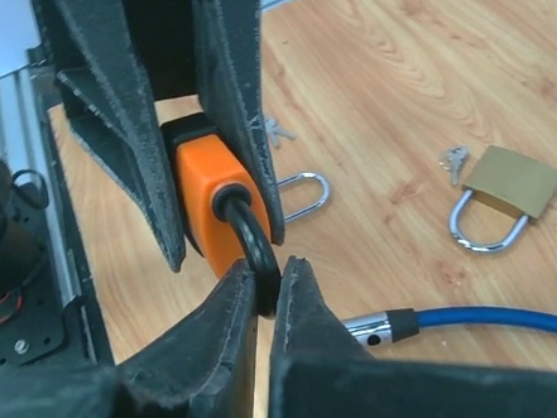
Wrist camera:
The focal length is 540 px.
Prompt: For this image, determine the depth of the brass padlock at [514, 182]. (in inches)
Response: Estimated at 17.7 in.

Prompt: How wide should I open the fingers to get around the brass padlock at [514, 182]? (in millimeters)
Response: It measures about 59 mm.

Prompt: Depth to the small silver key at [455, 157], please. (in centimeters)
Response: Approximately 48.7 cm.

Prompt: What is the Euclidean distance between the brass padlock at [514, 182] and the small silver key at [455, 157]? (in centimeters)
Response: Roughly 5.8 cm.

